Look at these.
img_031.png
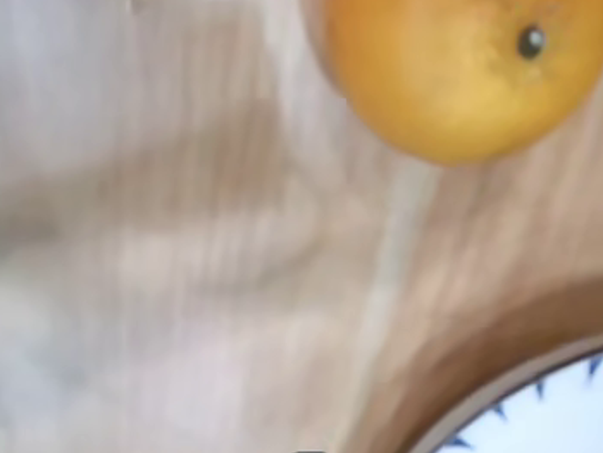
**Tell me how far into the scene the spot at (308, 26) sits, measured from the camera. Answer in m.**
0.162

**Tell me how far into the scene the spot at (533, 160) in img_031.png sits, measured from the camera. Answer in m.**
0.194

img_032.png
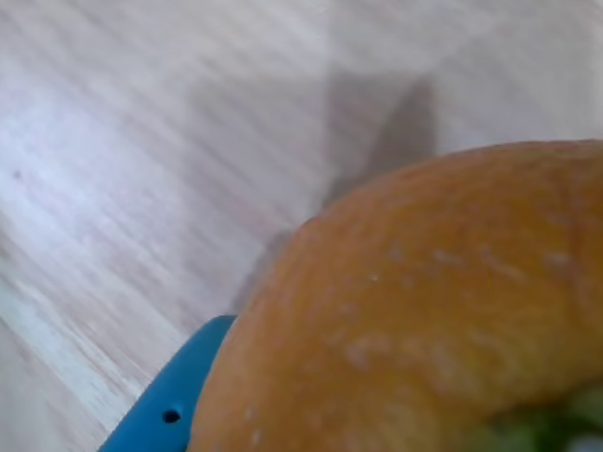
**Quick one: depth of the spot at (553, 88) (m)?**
0.191

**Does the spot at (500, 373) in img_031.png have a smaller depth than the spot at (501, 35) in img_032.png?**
no

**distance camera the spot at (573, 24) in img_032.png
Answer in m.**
0.190

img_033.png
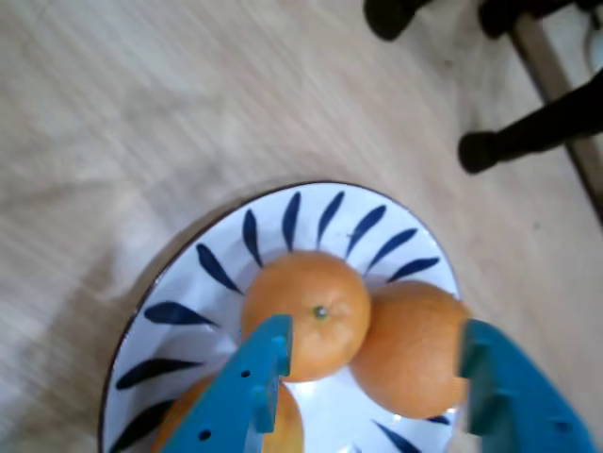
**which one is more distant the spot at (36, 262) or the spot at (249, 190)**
spot at (249, 190)

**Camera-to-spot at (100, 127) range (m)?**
0.151

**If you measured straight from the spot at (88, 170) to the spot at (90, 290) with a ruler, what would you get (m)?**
0.055

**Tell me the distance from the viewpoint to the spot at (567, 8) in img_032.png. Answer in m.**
0.190

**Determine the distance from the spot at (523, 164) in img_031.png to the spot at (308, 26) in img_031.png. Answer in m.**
0.080

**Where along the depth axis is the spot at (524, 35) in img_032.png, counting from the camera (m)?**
0.190

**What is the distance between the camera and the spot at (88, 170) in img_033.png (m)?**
0.149

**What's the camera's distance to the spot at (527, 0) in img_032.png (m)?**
0.190

